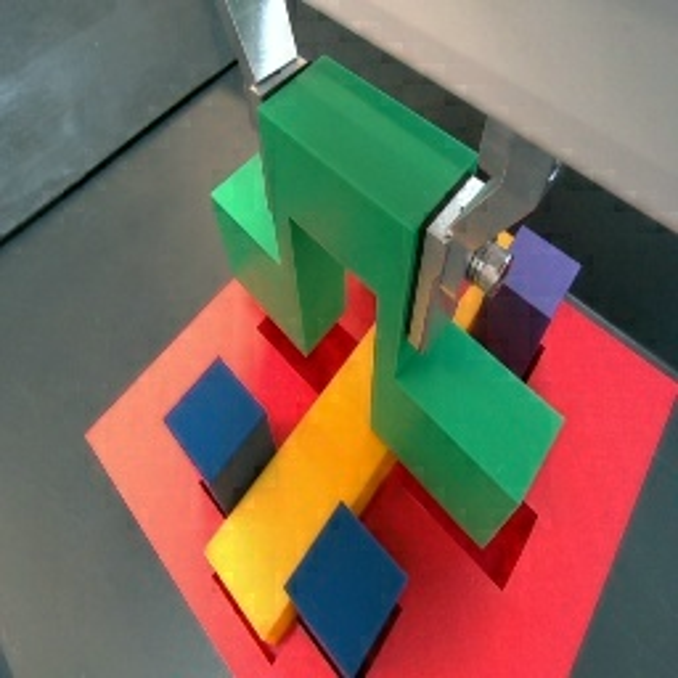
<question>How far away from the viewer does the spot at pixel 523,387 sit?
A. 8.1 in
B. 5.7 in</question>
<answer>B. 5.7 in</answer>
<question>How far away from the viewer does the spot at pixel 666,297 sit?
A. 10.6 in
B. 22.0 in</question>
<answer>A. 10.6 in</answer>
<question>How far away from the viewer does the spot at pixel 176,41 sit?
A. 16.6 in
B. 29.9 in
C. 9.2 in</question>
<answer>A. 16.6 in</answer>
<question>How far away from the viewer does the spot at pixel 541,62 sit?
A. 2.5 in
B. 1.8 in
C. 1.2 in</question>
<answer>A. 2.5 in</answer>
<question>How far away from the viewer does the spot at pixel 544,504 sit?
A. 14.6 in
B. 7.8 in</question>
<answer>B. 7.8 in</answer>
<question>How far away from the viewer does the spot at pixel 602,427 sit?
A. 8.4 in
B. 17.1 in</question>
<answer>A. 8.4 in</answer>
